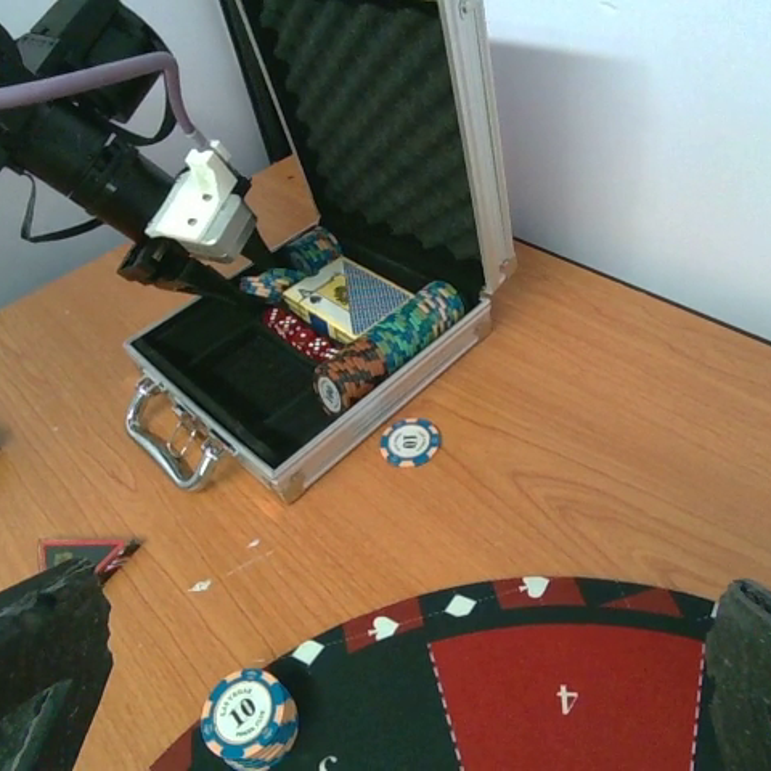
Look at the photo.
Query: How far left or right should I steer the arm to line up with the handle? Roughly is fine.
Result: Left 6in.
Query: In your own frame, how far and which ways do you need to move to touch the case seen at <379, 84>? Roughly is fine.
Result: Left 1in, up 2in, forward 14in.
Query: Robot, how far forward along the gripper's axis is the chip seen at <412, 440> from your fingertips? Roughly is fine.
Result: 11in.
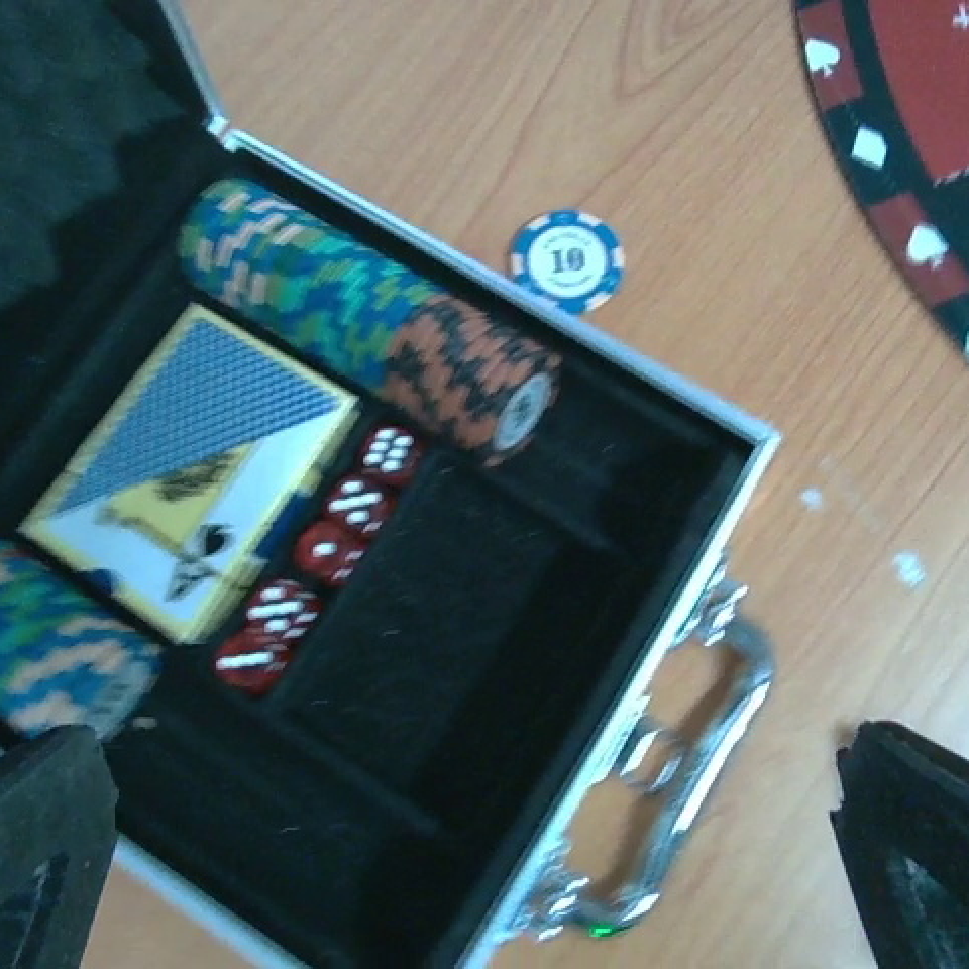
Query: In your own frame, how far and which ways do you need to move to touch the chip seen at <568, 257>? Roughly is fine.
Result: Right 1in, up 1in, forward 9in.
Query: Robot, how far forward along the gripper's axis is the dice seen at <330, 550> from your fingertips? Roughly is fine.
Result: 6in.
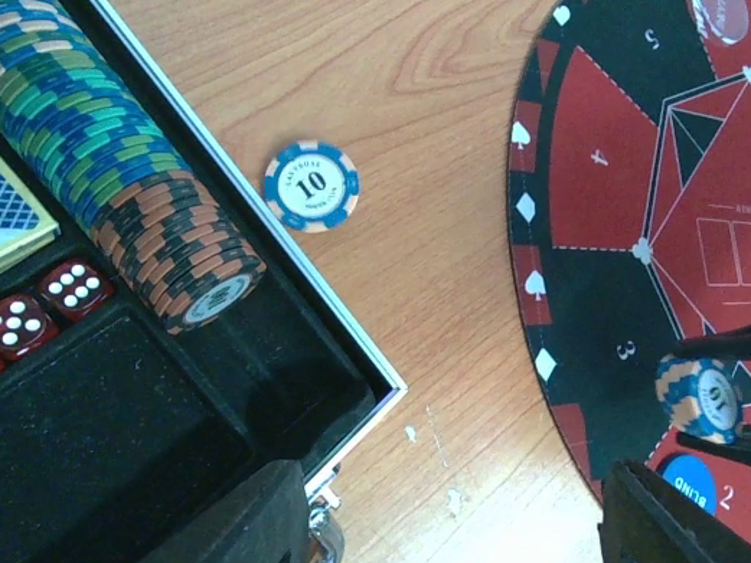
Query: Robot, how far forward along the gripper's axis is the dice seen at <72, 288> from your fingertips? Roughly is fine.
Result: 4in.
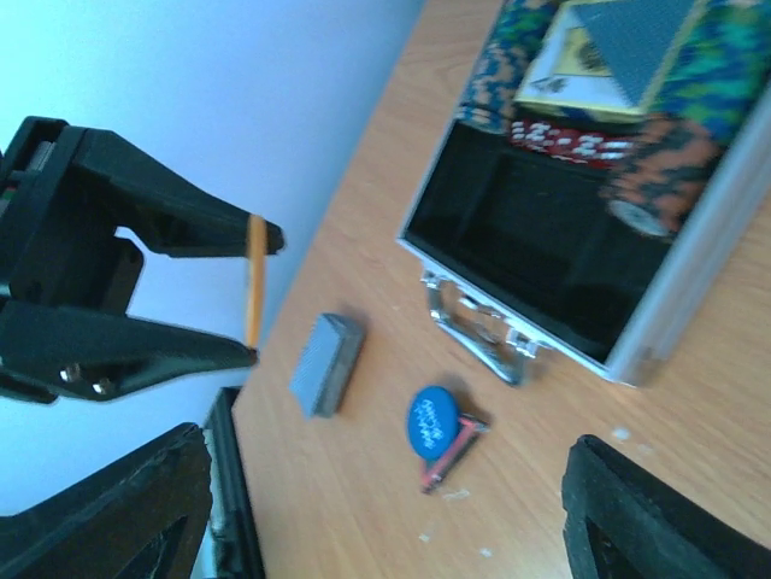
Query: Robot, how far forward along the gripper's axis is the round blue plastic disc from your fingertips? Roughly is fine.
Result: 7in.
